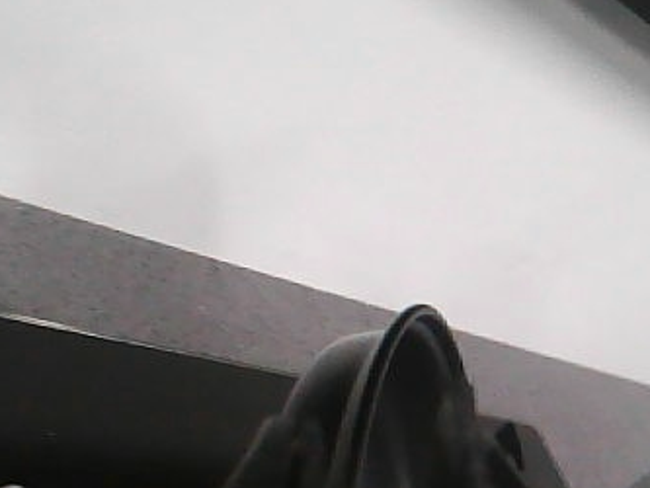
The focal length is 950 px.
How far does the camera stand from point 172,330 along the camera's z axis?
1.954ft

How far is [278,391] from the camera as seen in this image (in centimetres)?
61.5

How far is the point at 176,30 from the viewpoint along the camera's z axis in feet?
1.738

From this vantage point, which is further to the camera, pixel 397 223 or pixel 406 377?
pixel 397 223

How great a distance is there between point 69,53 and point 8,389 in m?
0.179

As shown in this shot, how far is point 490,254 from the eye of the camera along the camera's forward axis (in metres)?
0.764

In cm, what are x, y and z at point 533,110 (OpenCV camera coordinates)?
(14.3, -9.2, 65.2)

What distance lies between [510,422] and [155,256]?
0.322 m

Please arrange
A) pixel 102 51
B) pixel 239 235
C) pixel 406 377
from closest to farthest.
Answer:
pixel 406 377 → pixel 102 51 → pixel 239 235

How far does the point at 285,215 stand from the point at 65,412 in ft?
0.747

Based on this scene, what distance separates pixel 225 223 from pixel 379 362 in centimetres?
47.4

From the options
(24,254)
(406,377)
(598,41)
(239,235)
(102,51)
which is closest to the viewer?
(406,377)

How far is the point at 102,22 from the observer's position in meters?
0.515

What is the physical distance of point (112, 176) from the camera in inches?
23.51

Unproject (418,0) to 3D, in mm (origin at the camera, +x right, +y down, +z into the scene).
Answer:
(55, -141, 558)

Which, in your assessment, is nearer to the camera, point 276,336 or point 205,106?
point 205,106

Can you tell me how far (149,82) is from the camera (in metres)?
0.552

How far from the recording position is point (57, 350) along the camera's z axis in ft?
1.710

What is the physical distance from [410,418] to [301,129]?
43.8 cm

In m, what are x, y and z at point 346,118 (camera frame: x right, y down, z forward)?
(0.014, -0.080, 0.612)

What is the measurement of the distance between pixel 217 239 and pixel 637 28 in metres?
0.314

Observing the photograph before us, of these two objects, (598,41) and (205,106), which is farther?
(598,41)

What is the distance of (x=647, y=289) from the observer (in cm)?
87.2
